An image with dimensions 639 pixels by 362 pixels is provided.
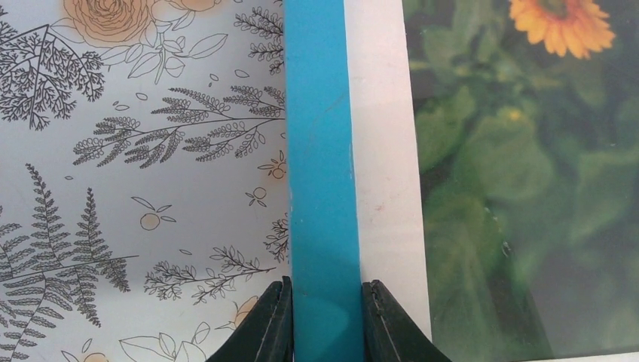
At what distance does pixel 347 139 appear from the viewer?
0.09 metres

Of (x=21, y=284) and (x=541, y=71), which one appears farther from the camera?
(x=541, y=71)

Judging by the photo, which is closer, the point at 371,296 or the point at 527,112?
the point at 371,296

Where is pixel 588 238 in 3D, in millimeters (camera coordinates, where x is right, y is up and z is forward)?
(133, -29, 160)

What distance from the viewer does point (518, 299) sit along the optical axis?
154mm

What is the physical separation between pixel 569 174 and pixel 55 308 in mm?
251

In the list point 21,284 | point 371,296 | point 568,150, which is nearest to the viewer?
point 371,296

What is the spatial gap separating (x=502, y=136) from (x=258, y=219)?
127 millimetres

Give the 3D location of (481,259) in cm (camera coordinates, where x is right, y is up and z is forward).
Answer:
(7.7, -3.8, 15.4)

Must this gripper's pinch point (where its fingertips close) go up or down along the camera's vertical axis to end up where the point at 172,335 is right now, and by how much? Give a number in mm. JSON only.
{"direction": "down", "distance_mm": 37}

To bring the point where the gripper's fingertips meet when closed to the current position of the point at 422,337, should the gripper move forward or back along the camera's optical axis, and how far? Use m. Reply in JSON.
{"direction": "back", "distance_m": 0.036}

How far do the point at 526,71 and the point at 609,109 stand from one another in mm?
48

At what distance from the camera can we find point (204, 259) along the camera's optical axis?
0.497 ft

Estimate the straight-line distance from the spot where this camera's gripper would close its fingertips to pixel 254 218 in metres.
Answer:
0.07

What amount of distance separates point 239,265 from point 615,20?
0.23m

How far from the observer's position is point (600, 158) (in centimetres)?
16.5

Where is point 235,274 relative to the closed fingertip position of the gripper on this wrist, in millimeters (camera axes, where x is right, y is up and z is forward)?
(-42, -10, 58)

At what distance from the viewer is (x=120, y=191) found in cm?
14.9

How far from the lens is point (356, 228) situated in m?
0.09

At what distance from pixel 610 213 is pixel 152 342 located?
231mm

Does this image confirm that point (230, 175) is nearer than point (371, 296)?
No

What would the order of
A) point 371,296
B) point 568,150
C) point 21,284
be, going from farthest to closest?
1. point 568,150
2. point 21,284
3. point 371,296

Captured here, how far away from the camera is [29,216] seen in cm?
14.4

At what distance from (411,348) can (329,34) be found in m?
0.08

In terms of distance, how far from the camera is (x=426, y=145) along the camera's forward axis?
0.494ft

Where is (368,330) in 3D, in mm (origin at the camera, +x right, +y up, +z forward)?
(12, -37, 81)

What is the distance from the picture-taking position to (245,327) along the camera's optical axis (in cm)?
6.4
